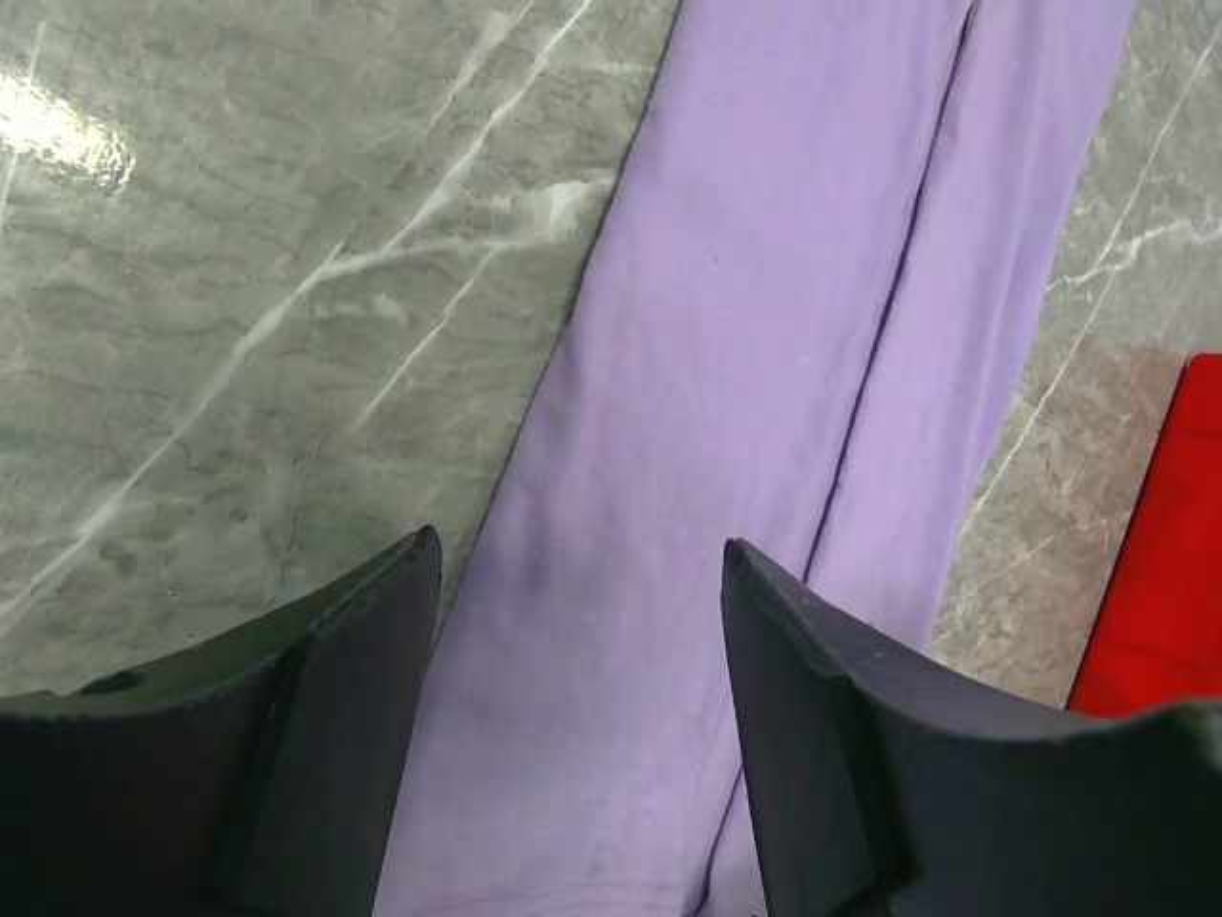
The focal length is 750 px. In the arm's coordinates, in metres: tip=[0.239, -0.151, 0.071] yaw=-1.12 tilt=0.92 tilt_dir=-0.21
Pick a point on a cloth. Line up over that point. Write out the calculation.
Cloth: pixel (783, 371)
Going straight down, the gripper lands at: (443, 494)
Offset right in the image ~ 0.129 m
Offset up in the image ~ 0.028 m
Image right, in the arm's axes = (cos(yaw), sin(yaw)) = (cos(-1.12), sin(-1.12)) = (0.436, -0.900)
Image up, in the arm's axes = (-sin(yaw), cos(yaw)) = (0.900, 0.436)
Move = offset right * image right + offset up * image up = 0.129 * (0.436, -0.900) + 0.028 * (0.900, 0.436) = (0.081, -0.104) m
New position = tip + move = (0.239, -0.151) + (0.081, -0.104) = (0.320, -0.255) m
Length of the move = sqrt(0.081**2 + (-0.104)**2) = 0.132 m
Lined up already (within 0.02 m)? 0.132 >= 0.02, so no
